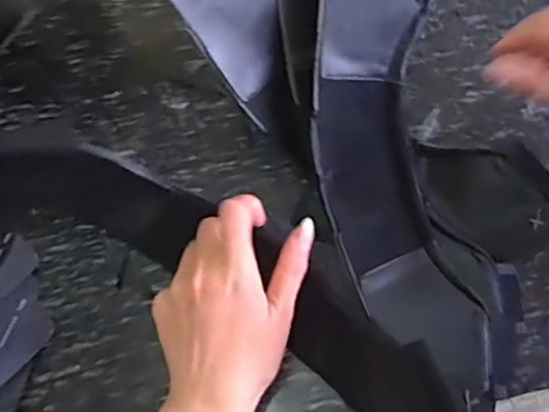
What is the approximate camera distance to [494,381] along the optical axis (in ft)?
1.254

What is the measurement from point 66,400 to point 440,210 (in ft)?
0.956

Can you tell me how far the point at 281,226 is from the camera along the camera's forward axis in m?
0.416

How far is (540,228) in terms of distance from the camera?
42.4 cm

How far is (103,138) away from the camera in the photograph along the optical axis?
1.628 ft

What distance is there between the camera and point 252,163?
1.585ft

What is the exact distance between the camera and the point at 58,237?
0.473 metres

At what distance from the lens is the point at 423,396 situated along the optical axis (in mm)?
347

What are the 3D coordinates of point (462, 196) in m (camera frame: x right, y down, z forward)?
(0.143, -0.007, 0.443)

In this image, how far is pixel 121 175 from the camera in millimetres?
411

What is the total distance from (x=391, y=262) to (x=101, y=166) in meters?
0.205

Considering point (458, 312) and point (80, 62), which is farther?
point (80, 62)

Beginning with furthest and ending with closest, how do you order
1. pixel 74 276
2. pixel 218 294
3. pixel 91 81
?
pixel 91 81, pixel 74 276, pixel 218 294

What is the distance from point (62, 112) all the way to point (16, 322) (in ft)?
0.542

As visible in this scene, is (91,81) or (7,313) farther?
(91,81)

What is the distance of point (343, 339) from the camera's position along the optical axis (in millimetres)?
379

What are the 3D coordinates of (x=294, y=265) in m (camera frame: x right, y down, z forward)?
(0.014, 0.037, 0.381)

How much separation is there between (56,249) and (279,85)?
0.202 metres

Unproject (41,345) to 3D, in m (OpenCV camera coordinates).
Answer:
(-0.157, 0.094, 0.449)

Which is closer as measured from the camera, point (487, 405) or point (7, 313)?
point (487, 405)

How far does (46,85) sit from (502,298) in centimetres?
39.7

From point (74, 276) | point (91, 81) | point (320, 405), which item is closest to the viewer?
point (320, 405)

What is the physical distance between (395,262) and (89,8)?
1.145 feet
